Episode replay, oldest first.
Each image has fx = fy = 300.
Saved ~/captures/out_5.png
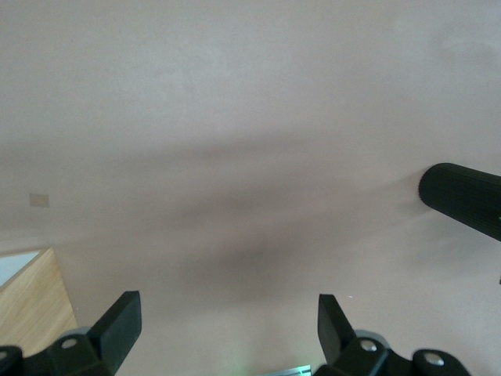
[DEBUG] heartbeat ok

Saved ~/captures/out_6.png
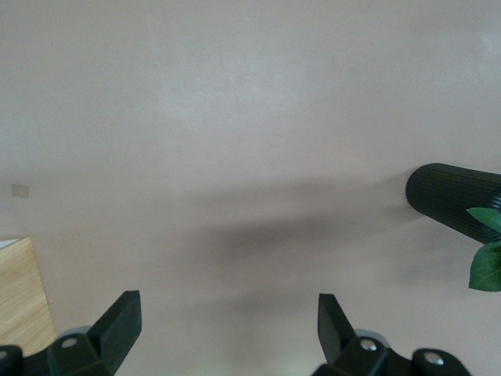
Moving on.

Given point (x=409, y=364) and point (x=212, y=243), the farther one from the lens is point (x=212, y=243).
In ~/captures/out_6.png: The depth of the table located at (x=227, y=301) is 0.583 m.
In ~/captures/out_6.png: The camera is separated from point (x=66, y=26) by 0.486 m.
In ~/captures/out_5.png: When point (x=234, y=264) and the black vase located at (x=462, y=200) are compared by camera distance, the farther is point (x=234, y=264).
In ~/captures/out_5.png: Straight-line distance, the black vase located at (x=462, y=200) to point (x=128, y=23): 0.592 m.
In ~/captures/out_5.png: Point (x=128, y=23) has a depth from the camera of 0.450 m.
